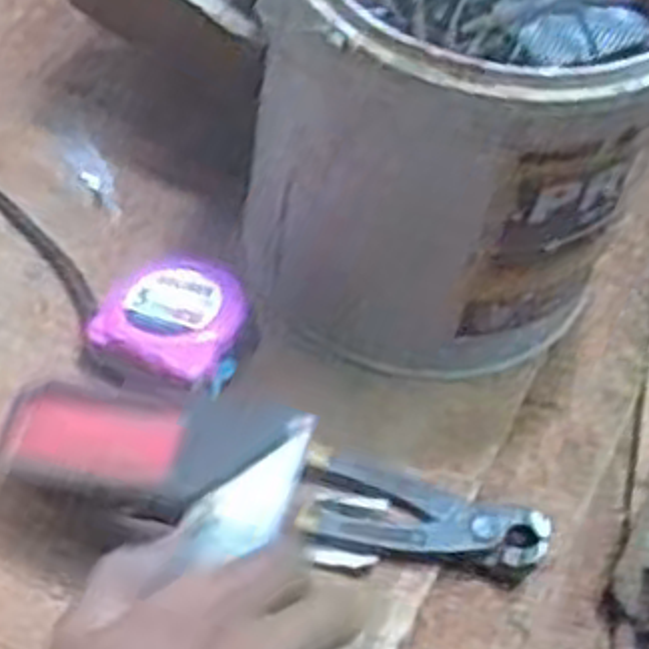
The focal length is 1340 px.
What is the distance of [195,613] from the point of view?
0.42 metres

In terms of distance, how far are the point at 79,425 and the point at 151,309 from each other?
81mm

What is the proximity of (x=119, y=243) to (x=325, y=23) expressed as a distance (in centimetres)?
18.6

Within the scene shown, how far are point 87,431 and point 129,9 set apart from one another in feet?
0.73

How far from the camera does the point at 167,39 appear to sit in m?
0.64

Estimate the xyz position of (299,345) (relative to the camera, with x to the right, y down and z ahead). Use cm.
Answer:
(-1.2, 1.0, 63.8)

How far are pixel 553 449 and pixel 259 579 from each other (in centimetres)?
24.3

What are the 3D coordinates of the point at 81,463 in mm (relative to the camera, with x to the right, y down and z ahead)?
(-96, 55, 520)

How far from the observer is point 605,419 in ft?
2.13

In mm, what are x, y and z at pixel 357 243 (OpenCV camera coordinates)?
(14, -35, 584)

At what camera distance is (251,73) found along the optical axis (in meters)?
0.62

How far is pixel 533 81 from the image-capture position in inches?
18.73

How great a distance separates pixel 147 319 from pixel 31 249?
0.292 feet

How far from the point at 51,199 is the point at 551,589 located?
305mm

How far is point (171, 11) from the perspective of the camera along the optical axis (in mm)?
622

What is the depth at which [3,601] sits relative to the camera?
1.735ft

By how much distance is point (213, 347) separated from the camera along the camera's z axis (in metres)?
0.58

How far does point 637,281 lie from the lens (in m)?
0.70
